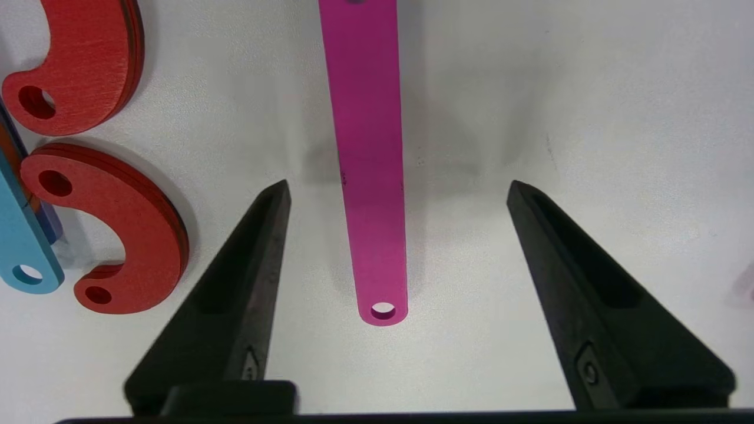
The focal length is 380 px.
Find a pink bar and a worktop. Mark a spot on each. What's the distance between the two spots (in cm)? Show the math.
Pink bar: at (369, 159), depth: about 11.2 cm
Worktop: at (589, 89), depth: about 11.8 cm
Difference across the image: about 7.2 cm
Depth difference = 11.8 - 11.2 = 0.6 cm
Straight-line distance = sqrt(difference across the image^2 + depth difference^2) = sqrt(7.2^2 + 0.6^2) = 7.2 cm
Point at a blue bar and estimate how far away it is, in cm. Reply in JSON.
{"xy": [20, 247], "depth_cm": 13.3}
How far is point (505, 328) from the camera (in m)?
0.174
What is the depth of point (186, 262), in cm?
15.0
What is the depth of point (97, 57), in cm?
10.4
